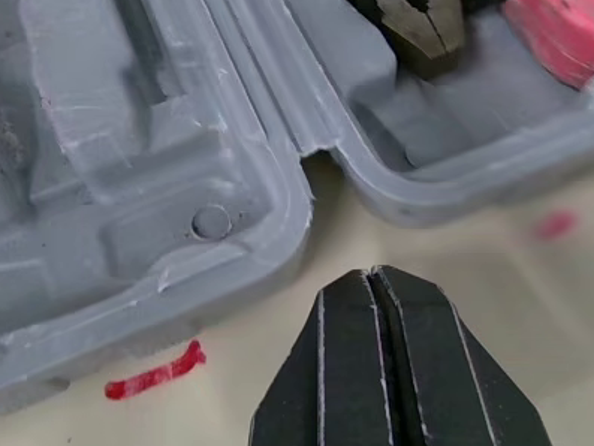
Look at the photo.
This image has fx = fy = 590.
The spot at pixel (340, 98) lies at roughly 11.4 cm from the camera.
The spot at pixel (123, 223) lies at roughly 11.7 cm from the camera.
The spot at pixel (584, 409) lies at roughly 10.6 cm from the camera.
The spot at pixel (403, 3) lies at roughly 12.9 cm from the camera.
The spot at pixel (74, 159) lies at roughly 11.7 cm from the camera.
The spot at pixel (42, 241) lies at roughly 11.7 cm from the camera.
